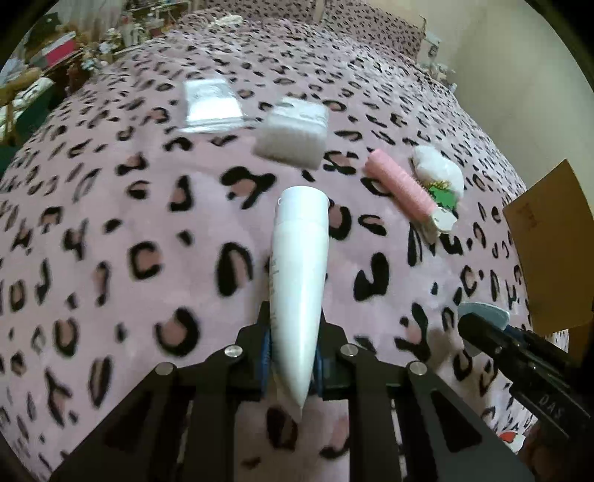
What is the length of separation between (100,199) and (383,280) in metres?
0.252

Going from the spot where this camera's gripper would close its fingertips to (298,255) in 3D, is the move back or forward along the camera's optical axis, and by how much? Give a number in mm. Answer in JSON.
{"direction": "back", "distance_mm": 38}

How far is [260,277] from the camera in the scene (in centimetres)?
15.2

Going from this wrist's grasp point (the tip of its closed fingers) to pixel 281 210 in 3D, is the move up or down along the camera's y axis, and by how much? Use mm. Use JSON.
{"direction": "up", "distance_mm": 52}

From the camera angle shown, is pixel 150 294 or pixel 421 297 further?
pixel 421 297

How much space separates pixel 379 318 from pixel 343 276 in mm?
42

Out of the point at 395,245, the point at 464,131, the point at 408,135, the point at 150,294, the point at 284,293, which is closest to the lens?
the point at 284,293

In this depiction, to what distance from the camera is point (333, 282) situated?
0.159 meters

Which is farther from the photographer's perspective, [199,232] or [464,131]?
[464,131]

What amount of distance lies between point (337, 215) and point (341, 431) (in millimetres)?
166

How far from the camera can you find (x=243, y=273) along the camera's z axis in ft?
0.493

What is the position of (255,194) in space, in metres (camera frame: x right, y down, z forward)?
(-0.028, -0.042, 0.178)

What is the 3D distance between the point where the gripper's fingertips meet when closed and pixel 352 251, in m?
0.071

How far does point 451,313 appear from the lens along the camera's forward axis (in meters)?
0.166

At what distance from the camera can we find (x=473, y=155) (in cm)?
32.4

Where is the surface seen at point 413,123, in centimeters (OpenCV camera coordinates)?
(21.4, -21.4, 31.1)

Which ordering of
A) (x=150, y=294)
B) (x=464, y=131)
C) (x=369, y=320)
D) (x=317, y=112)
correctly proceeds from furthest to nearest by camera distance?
(x=464, y=131) → (x=317, y=112) → (x=369, y=320) → (x=150, y=294)

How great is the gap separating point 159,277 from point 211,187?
0.083m

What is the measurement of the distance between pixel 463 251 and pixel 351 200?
0.460 ft

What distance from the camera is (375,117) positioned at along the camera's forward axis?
288 millimetres

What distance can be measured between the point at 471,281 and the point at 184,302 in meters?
0.265

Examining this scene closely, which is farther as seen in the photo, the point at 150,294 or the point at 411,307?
the point at 411,307

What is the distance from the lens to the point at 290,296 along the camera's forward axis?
84 mm

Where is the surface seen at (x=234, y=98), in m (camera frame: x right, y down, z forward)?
(-0.063, -0.166, 0.209)

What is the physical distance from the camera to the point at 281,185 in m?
0.187

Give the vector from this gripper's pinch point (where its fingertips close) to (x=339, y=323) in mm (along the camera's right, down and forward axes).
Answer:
(34, 18, 17)

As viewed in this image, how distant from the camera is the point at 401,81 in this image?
20.40 inches
